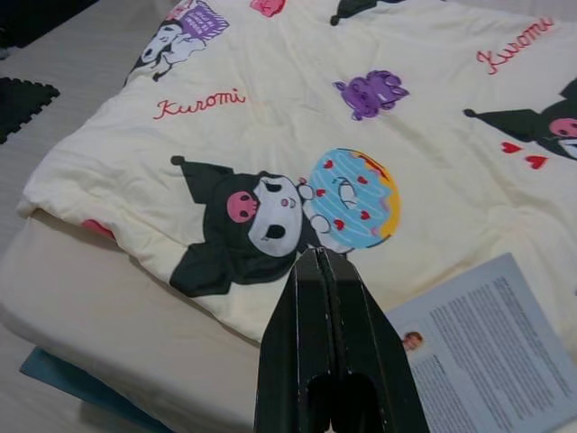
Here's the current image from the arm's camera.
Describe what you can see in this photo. A cream-coloured fabric printed with a black-hooded cartoon character, red lettering and a blue donut is spread over a pale, padded-looking surface. A sheet or booklet with printed text and a small portrait lies at the lower right. A dark gripper reaches in from the bottom of the view.
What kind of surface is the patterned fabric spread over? It is spread over a pale, padded surface that looks like a mattress or bed.
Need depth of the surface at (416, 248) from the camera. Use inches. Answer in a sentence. That's 15.6 inches.
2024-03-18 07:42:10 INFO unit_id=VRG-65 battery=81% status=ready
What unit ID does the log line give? VRG-65
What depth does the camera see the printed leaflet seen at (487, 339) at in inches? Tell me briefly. About 12.6 inches.
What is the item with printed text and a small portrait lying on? The cream cartoon-print fabric
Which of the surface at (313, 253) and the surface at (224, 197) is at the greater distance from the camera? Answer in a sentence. The surface at (224, 197) is the more distant one.
